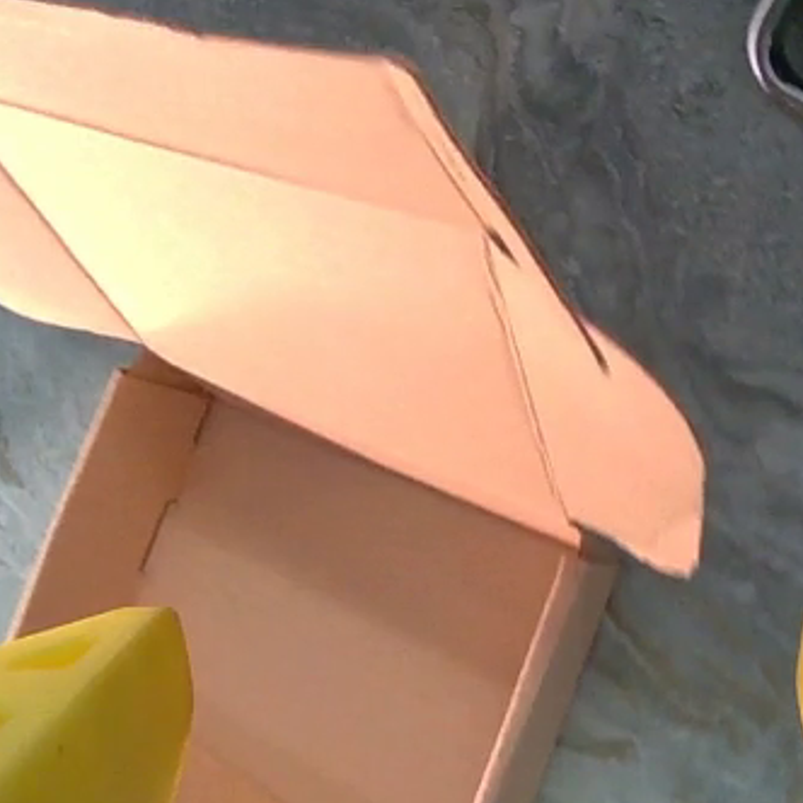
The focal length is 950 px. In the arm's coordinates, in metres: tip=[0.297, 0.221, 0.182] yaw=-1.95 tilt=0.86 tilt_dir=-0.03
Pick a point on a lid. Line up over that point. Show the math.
Lid: at (267, 226)
Going straight down, the gripper lands at: (739, 631)
Gap right in the picture ≈ -0.062 m
Gap up in the picture ≈ 0.073 m
Picture right, in the arm's axes = (cos(yaw), sin(yaw)) = (cos(-1.95), sin(-1.95)) = (-0.370, -0.929)
Picture up, in the arm's axes = (-sin(yaw), cos(yaw)) = (0.929, -0.370)
Move = gap right * picture right + gap up * picture up = -0.062 * (-0.370, -0.929) + 0.073 * (0.929, -0.370) = (0.091, 0.031) m
Goal = tip + move = (0.297, 0.221) + (0.091, 0.031) = (0.388, 0.252) m
Length of the move = sqrt(0.091^2 + 0.031^2) = 0.096 m
Lined up before the move (within 0.02 m)? 0.096 >= 0.02, so no
